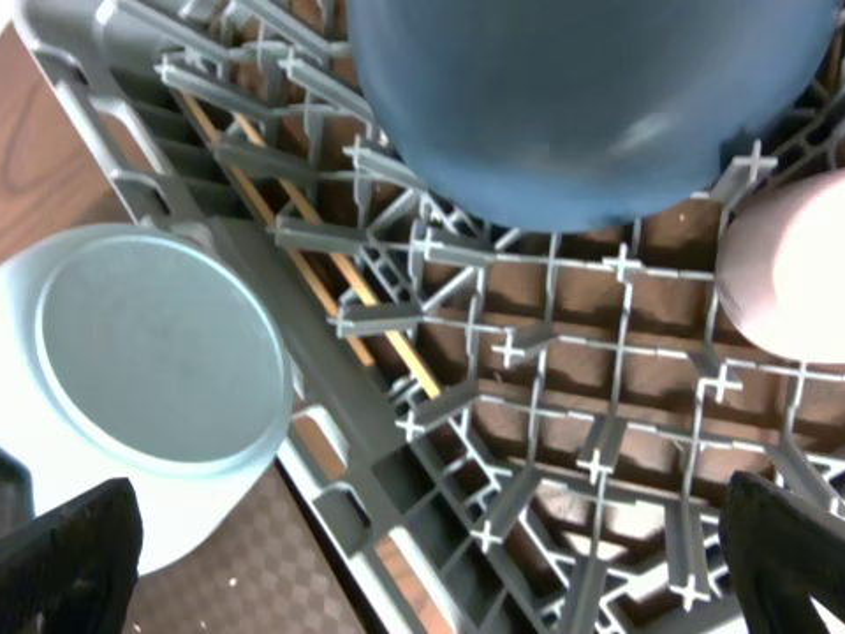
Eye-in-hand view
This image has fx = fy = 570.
Question: Find the offset of the dark-blue bowl seen at (567, 111) from the fingertip point, expressed in the gripper frame. Measure in centimeters. Format: JSON Positive means right and up and forward.
Answer: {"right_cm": 4.8, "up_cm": 5.2, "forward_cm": 14.3}

